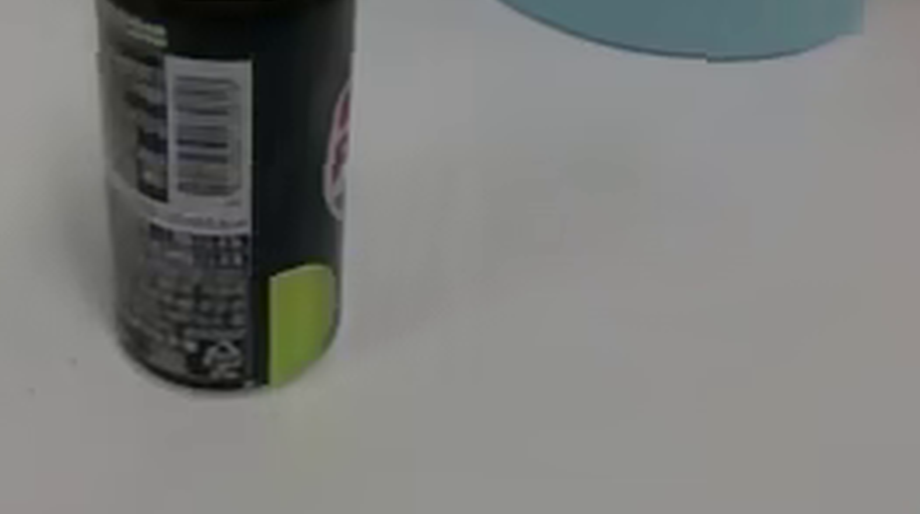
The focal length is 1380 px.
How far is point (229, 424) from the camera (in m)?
0.296
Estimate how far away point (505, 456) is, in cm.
29.3
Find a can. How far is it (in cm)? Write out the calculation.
Position in the image: (225, 43)
Opposite edges: (106, 131), (348, 131)
Apparent size = 348 - 106 = 242 px
Actual size ≈ 4.9 cm
Depth = focal length * actual size / apparent size = 1380 * 4.9 / 242 = 27.9 cm
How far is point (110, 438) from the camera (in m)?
0.291
